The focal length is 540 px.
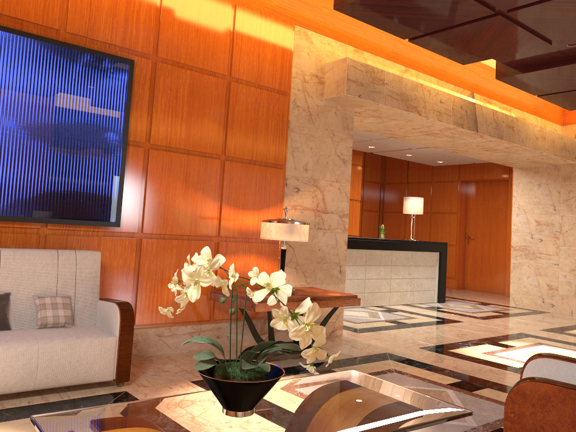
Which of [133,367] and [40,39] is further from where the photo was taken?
[133,367]

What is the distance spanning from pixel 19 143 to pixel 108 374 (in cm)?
185

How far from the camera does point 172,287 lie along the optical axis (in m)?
2.03

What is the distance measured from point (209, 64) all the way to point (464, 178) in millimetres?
9498

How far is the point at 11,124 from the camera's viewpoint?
4.04 metres

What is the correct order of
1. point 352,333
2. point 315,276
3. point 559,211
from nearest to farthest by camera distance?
point 315,276
point 352,333
point 559,211

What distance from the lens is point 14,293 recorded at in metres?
3.85

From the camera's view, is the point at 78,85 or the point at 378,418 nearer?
the point at 378,418

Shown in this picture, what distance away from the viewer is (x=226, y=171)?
5.32 m

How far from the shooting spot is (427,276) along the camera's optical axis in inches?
398

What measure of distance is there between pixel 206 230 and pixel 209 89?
4.48 ft

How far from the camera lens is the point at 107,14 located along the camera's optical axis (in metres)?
4.52

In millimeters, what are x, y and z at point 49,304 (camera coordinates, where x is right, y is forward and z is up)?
(-1703, 3895, -627)

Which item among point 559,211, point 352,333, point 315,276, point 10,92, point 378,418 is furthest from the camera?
point 559,211

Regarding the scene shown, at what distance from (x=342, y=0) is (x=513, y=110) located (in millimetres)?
5253

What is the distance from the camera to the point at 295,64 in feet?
19.4

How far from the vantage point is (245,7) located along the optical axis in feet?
17.8

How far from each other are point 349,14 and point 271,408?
13.1ft

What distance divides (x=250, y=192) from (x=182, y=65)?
1.42 metres

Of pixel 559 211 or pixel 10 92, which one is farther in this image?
pixel 559 211

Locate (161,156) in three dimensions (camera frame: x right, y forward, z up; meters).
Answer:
(-1.15, 4.87, 0.54)

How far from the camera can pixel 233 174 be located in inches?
211

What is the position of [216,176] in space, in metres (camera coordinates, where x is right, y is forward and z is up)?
(-0.70, 5.24, 0.39)
